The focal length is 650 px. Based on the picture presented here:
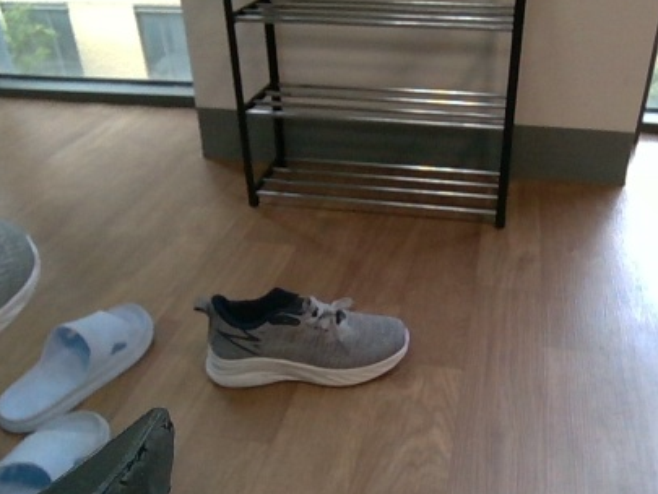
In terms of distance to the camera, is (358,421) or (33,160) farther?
(33,160)

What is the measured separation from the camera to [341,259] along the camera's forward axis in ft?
3.65

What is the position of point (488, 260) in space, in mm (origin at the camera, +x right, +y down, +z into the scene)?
(273, 24, 1087)

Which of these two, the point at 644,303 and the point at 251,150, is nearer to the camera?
the point at 644,303

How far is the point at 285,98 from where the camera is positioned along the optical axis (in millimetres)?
1424

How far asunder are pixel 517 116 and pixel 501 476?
2.851ft

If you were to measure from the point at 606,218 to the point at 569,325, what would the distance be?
0.38m

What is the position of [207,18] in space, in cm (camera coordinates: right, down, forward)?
(-25.2, -47.7, 141.4)

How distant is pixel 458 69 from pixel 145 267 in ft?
2.35

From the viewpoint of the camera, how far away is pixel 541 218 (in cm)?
121.4

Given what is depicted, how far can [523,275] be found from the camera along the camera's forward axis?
1040 millimetres

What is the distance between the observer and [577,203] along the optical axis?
4.141 feet

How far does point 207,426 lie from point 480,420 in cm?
32.9

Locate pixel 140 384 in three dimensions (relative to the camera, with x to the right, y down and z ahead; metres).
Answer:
(-0.243, 0.180, 0.856)

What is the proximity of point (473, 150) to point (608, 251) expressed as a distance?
40.6 cm

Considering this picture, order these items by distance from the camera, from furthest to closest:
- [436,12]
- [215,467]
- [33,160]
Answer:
[33,160] → [436,12] → [215,467]

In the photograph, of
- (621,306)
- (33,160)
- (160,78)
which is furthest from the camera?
(160,78)

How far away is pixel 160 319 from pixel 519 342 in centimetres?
52.6

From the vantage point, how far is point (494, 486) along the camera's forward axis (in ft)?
2.21

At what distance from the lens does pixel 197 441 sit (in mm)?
762

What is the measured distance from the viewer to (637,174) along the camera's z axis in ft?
4.49

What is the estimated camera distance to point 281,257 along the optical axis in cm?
112.8

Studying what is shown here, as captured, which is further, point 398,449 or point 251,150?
point 251,150
